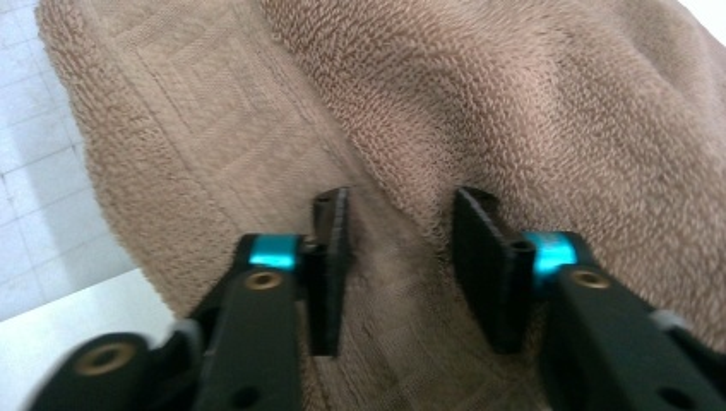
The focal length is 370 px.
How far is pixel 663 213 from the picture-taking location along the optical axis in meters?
0.099

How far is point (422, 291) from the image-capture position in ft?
0.339

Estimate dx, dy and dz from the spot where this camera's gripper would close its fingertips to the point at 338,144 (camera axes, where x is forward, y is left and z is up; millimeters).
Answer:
(13, 17, 29)

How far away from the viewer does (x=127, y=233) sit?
0.099 metres

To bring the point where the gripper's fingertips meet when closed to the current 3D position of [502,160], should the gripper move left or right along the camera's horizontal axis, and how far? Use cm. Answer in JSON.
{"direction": "right", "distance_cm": 3.2}

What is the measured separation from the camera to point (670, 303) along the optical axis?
0.096 meters

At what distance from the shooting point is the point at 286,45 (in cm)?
13.7

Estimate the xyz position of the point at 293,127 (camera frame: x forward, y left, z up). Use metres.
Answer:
(0.127, 0.023, 0.027)

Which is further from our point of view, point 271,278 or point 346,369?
point 346,369

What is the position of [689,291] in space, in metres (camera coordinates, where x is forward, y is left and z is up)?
(0.095, -0.084, -0.022)

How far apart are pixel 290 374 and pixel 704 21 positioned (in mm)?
264

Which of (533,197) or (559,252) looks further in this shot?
(533,197)

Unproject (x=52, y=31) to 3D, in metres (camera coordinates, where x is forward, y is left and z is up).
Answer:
(0.124, 0.104, 0.059)

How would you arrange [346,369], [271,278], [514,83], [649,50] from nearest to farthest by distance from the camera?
[271,278]
[346,369]
[514,83]
[649,50]

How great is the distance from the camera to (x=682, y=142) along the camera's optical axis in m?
0.101

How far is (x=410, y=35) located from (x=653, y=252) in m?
0.094

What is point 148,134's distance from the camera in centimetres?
11.2

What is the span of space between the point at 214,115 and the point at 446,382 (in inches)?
4.22

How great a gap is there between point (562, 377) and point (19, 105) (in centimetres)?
19.1

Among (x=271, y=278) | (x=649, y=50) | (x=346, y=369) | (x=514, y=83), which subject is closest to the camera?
(x=271, y=278)

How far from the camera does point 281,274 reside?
0.238 ft

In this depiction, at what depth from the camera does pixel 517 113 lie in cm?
11.1

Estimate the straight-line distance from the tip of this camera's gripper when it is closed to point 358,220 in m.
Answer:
0.011

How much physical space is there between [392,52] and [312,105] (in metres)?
0.033

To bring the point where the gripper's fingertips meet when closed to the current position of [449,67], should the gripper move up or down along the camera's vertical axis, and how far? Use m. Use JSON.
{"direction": "up", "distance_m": 0.051}

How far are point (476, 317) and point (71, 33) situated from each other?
154 mm
